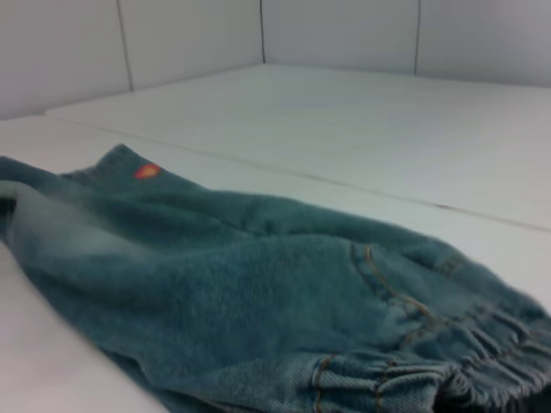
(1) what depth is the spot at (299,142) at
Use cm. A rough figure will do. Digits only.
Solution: 66
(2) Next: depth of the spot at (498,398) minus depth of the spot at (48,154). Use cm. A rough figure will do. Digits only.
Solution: -43
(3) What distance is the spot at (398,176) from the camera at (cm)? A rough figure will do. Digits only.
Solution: 54
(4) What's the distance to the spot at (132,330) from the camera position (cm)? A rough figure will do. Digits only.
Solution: 29
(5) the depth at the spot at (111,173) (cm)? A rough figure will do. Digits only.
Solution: 54
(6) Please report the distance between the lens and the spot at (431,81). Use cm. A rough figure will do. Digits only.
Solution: 97
